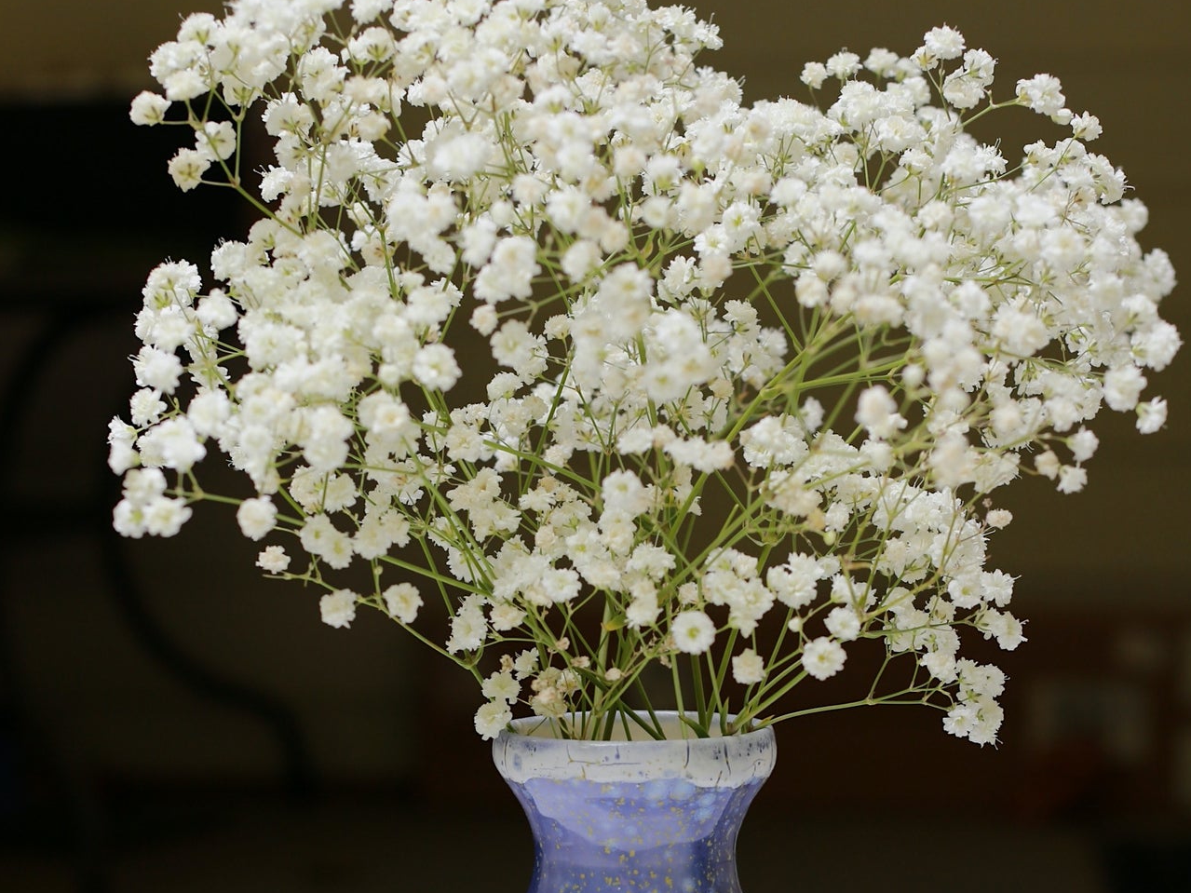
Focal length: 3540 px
the vase rim near (635,755) long side (centimetres) ... 8
estimated width of the baby's breath bouquet (centimetres) ... 29
3D distance between the vase rim near (635,755) and the baby's breath bouquet near (635,344) (centimetres) ... 12
